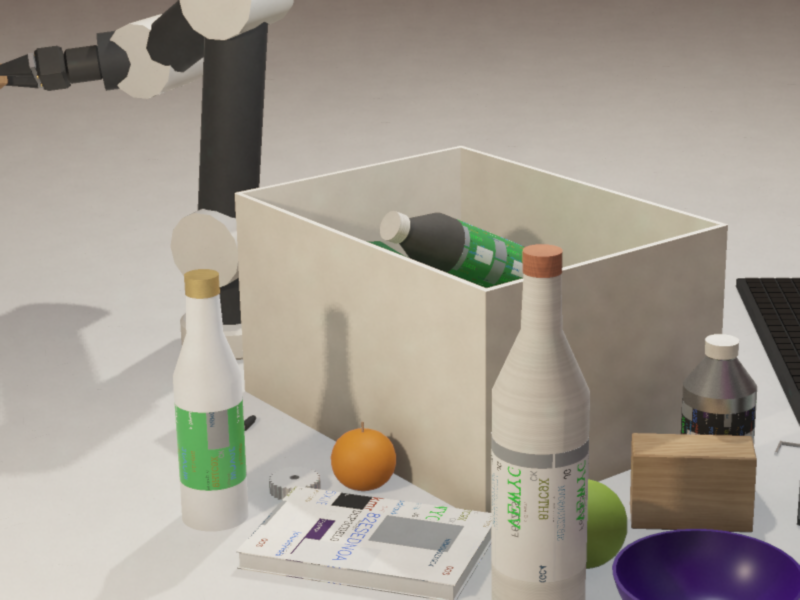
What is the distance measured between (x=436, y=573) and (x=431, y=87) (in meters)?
1.937

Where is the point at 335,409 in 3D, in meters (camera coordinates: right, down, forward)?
(-0.064, 0.108, 1.661)

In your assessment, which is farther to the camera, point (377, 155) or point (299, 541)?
point (377, 155)

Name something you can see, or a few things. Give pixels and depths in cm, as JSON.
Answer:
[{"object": "block", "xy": [692, 482], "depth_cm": 146.5}]

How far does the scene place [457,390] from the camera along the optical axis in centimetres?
148.9

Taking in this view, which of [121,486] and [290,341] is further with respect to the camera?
[290,341]

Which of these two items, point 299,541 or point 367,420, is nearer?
point 299,541

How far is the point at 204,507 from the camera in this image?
148.8cm

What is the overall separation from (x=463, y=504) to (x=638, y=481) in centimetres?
16.1

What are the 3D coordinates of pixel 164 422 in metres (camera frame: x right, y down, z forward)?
(-0.242, 0.126, 1.725)

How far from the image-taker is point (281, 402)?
1743 mm

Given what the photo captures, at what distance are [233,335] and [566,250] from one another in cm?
38.4

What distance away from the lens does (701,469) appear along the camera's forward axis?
1460mm

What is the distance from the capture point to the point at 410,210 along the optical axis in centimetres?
187.0

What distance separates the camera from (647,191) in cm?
250.8

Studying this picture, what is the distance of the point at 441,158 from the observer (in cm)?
187.8

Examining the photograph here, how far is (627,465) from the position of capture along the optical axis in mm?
1597

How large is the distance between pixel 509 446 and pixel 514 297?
19.6 cm
